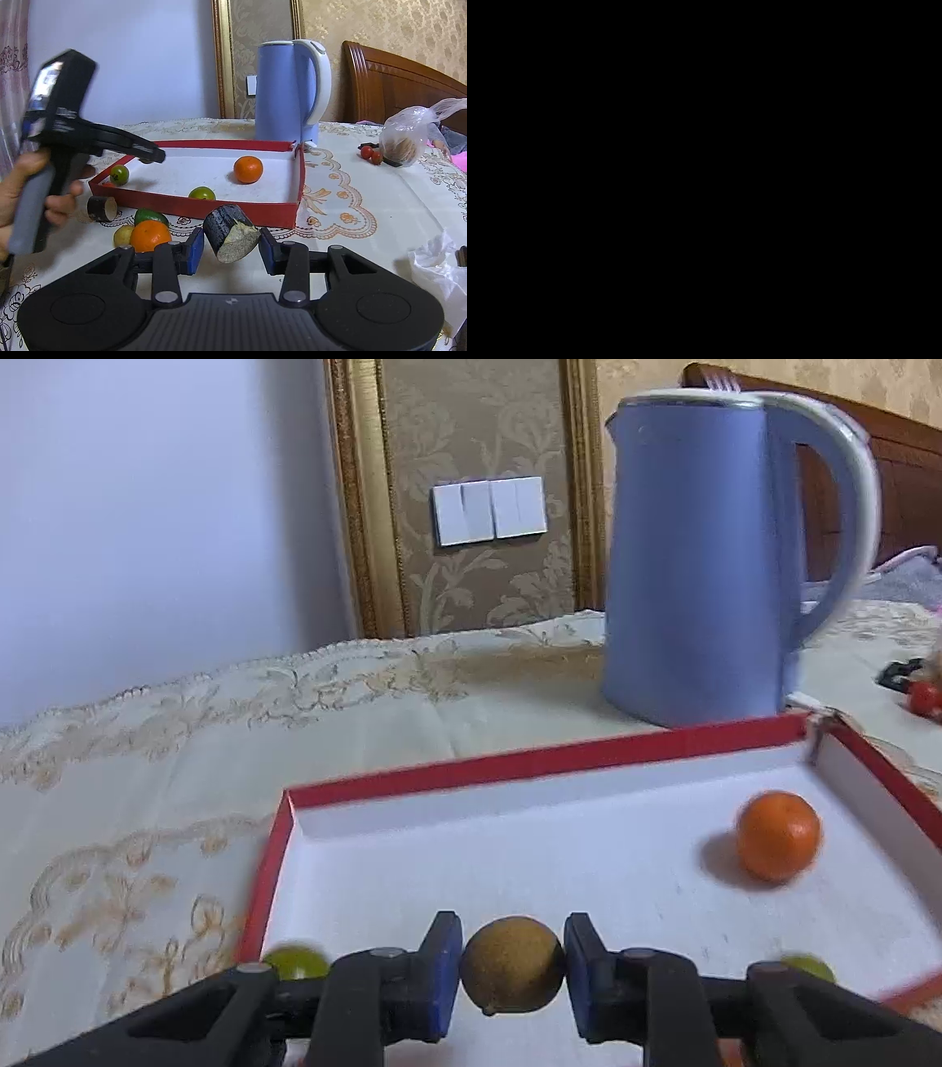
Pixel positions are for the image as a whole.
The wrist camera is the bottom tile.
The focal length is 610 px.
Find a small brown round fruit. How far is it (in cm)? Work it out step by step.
Position in the image: (512, 964)
Edge pixels: (508, 916), (516, 1012)
Size in the image = sqrt((516 - 508)^2 + (1012 - 916)^2) = 96 px
Real size: about 2.2 cm
Depth = focal length * real size / size in the image = 610 * 2.2 / 96 = 14.0 cm
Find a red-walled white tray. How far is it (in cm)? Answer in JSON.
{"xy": [499, 761], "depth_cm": 32.0}
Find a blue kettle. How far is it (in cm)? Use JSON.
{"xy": [705, 555], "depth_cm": 35.2}
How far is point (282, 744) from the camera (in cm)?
42.6
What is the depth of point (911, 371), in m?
1.127
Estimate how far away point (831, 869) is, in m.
0.270
